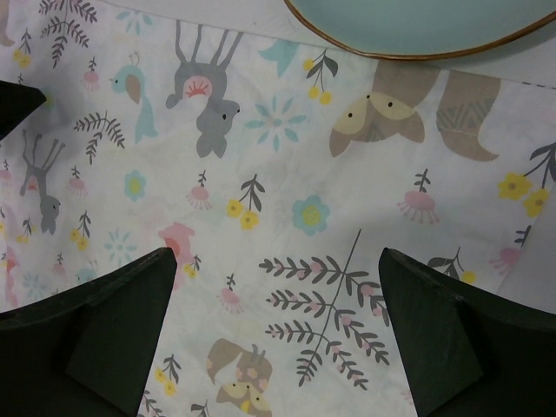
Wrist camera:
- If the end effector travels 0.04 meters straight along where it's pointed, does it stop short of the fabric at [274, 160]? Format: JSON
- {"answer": true}
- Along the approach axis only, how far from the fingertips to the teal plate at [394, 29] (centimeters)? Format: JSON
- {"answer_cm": 11.9}
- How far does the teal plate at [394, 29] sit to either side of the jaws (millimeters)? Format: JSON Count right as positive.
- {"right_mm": 66}
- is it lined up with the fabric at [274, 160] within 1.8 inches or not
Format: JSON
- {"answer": true}
